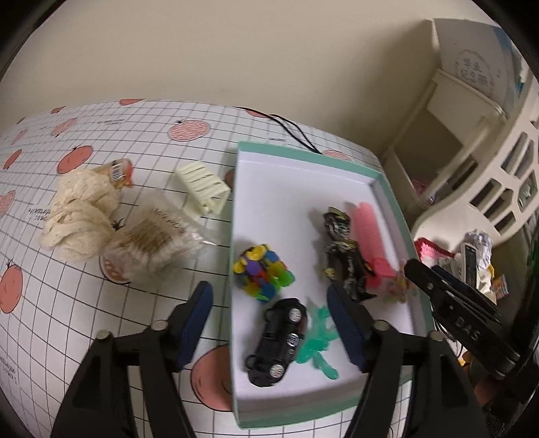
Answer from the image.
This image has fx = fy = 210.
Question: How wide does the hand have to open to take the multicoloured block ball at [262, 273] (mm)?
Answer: Best guess: 39 mm.

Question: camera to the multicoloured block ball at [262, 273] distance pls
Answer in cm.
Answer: Roughly 15.1 cm.

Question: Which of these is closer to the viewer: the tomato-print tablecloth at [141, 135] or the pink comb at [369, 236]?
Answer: The pink comb is closer to the camera.

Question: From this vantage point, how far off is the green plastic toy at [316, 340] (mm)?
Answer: Looks like 157 mm.

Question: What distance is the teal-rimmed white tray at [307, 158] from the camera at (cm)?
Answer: 26.9 cm, roughly.

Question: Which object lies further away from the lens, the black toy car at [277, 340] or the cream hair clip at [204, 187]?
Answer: The cream hair clip, it's more distant.

